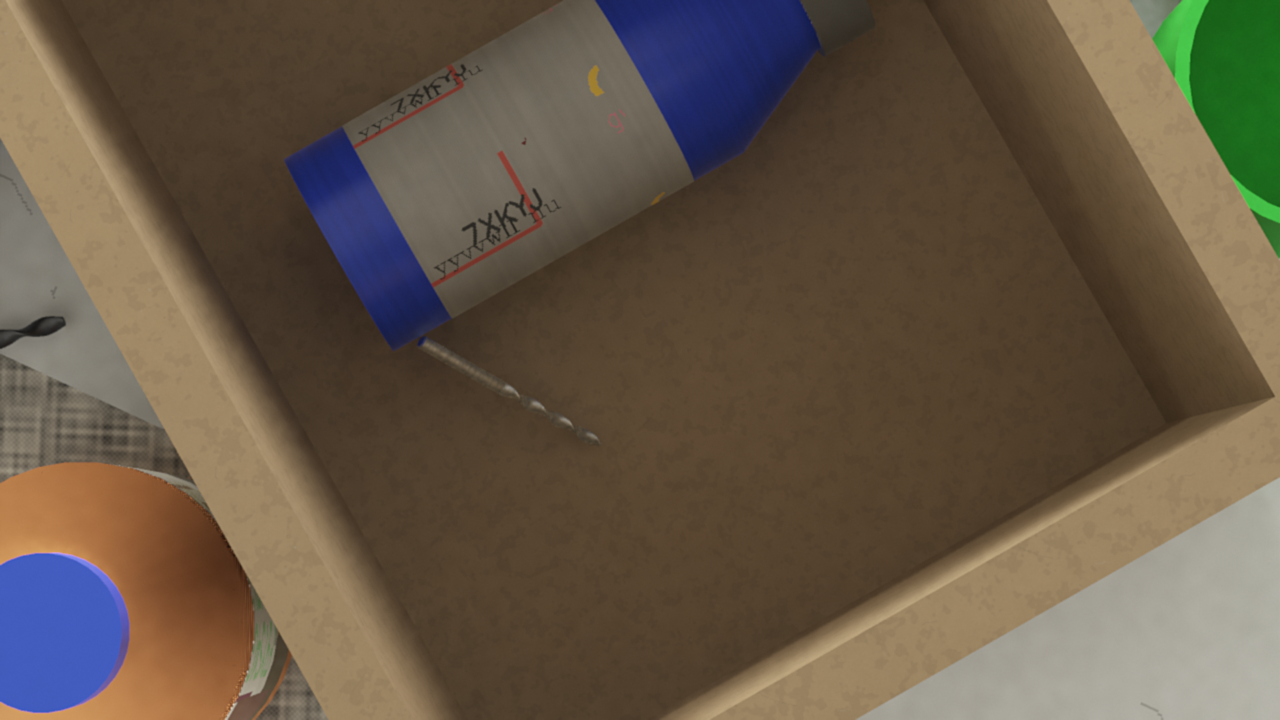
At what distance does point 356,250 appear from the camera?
920mm

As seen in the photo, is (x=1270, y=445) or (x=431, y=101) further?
(x=431, y=101)

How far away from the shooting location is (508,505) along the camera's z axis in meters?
0.967

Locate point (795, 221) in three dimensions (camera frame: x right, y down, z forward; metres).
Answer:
(0.036, -0.032, 0.970)

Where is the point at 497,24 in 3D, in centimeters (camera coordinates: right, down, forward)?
(-3.3, -7.7, 97.2)

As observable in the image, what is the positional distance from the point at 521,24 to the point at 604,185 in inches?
1.72

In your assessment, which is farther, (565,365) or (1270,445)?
(565,365)

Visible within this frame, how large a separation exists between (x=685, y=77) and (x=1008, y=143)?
0.286 ft

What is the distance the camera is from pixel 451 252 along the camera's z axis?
924 mm

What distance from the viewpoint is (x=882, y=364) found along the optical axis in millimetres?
968

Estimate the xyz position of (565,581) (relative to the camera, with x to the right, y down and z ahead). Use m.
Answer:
(-0.017, 0.051, 0.966)

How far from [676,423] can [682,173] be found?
6.5cm

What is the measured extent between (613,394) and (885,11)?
10.8cm

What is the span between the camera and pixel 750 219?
97.0 cm

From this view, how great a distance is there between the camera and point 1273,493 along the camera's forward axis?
970 millimetres

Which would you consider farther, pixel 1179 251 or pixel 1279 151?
pixel 1279 151

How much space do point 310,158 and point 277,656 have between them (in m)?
0.110

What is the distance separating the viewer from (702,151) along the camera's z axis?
93.2cm

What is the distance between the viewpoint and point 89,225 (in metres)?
0.802

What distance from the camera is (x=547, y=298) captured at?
96.9 cm

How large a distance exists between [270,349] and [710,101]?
12.2 cm
